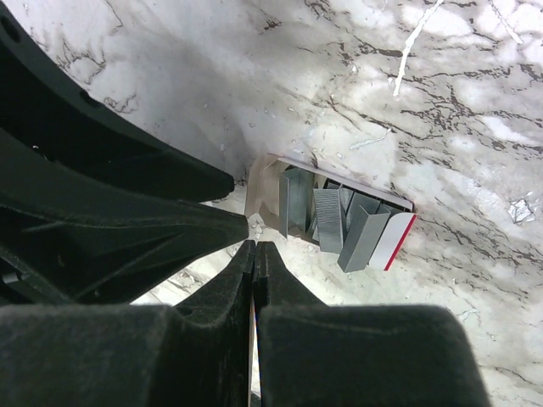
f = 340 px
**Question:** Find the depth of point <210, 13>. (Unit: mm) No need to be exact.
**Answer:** ~148 mm

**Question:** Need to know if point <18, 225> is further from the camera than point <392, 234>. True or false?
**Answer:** False

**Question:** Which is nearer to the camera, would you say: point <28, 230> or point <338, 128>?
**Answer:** Point <28, 230>

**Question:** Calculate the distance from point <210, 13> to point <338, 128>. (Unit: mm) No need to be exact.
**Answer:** ~77 mm

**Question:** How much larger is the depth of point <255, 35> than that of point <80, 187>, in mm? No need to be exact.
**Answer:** ~41 mm

